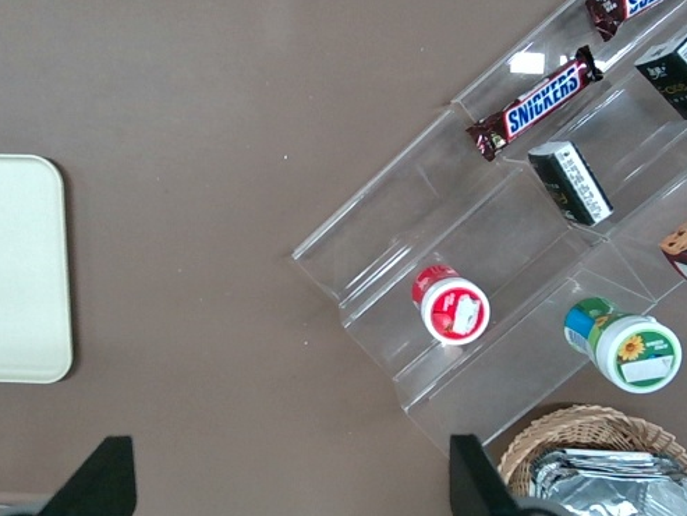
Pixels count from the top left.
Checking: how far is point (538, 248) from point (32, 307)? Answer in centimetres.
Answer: 55.8 centimetres
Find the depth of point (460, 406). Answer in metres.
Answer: 0.532 metres
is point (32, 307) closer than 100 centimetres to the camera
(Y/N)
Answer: Y
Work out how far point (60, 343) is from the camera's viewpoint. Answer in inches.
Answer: 24.2 inches
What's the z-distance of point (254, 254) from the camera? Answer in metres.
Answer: 0.599 metres
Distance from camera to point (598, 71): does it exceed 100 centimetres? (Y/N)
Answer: N
